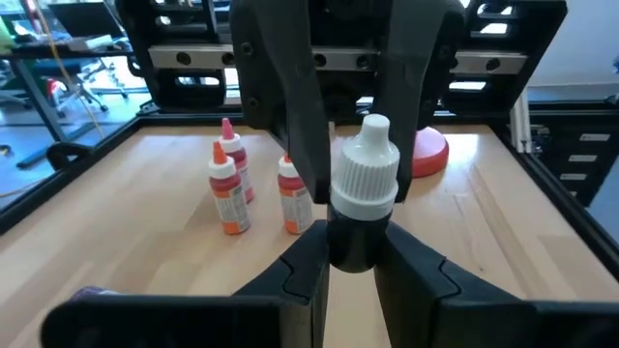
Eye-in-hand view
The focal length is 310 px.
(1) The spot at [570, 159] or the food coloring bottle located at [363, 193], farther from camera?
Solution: the spot at [570, 159]
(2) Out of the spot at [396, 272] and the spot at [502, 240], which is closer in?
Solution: the spot at [396, 272]
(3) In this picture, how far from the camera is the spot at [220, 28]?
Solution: ~0.143m
